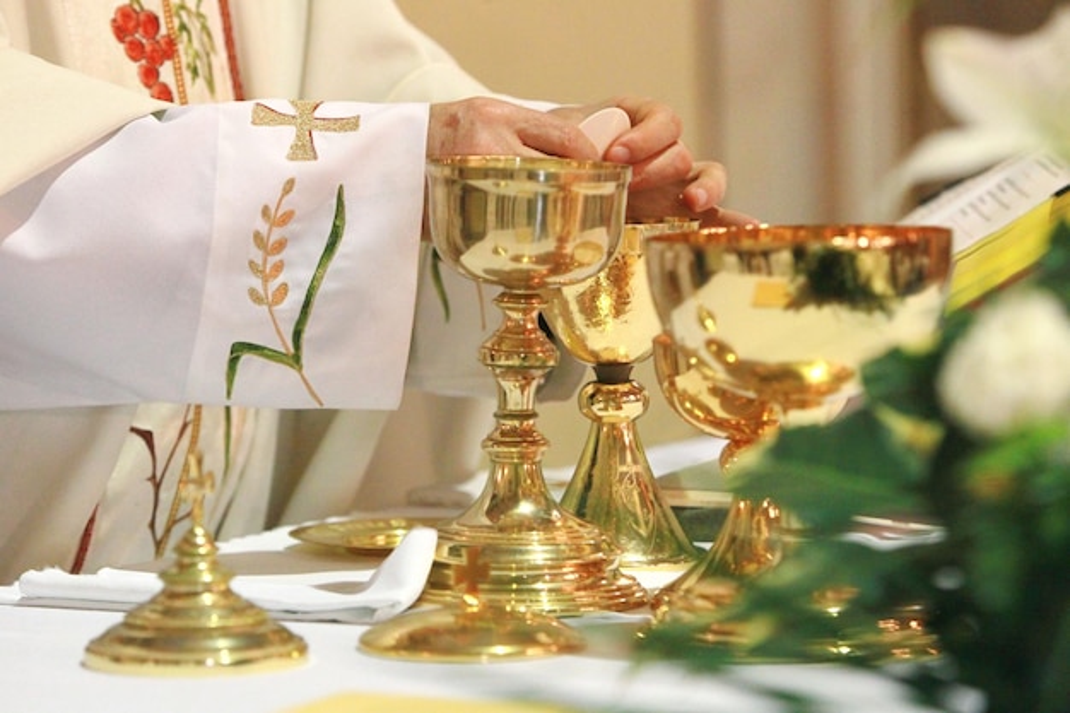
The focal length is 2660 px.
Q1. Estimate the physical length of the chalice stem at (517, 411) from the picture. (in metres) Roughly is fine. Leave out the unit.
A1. 0.1

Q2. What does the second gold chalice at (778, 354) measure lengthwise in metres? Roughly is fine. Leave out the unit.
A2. 0.2

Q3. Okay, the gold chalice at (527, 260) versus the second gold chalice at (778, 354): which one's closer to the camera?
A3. second gold chalice

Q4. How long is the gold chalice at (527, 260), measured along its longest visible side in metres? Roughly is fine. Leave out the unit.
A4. 0.2

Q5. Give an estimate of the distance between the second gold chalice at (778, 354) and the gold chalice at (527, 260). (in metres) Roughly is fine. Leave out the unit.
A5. 0.2

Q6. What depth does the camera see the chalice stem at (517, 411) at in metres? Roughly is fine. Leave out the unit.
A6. 1.4

